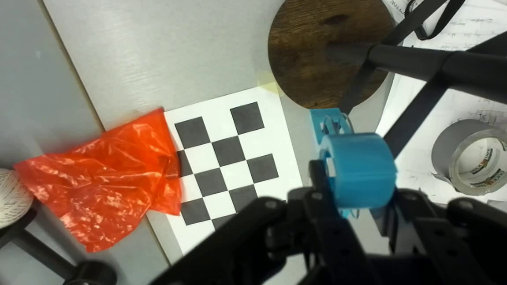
Q: Before the grasp: does the orange-red plastic bag fit within a 4.6 in grip aperture? Return JSON.
A: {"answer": false}
Q: How far does the camera sit from the light-blue peg? Measure in inches. Return JSON.
A: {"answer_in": 5.2}
Q: From the checkerboard sheet at pixel column 229, row 158, how far is the orange-red plastic bag at pixel column 119, row 180? Measure in inches. Return JSON.
A: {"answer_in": 6.0}
